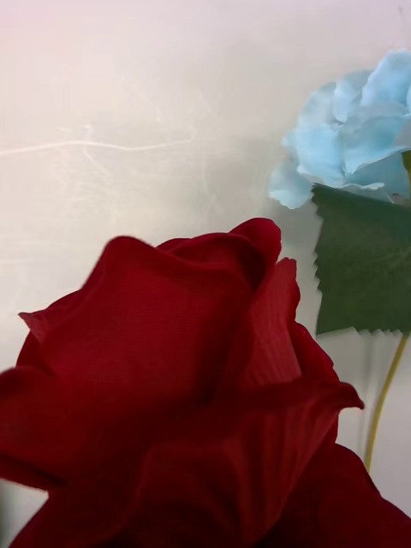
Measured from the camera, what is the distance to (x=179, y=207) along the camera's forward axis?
0.620 ft

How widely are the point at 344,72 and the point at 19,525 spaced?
0.315 meters

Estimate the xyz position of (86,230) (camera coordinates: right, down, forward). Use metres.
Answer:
(-0.064, -0.024, 0.183)

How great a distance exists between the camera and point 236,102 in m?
0.195

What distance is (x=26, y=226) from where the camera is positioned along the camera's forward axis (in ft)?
0.589

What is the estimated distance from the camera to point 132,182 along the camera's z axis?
0.612ft

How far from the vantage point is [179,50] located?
0.192 meters

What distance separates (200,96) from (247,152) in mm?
42

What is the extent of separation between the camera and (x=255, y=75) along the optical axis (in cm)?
19.7

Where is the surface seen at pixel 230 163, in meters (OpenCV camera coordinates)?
(0.016, -0.064, 0.193)

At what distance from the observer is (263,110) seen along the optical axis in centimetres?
19.7

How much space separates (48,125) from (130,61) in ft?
0.194

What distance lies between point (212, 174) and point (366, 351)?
0.452 feet

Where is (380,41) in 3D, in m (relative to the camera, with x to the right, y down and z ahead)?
(0.110, -0.145, 0.207)

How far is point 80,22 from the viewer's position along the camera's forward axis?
187mm

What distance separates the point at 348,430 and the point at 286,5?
0.256 m

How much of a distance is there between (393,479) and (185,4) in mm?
305

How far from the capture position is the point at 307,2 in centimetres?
20.2
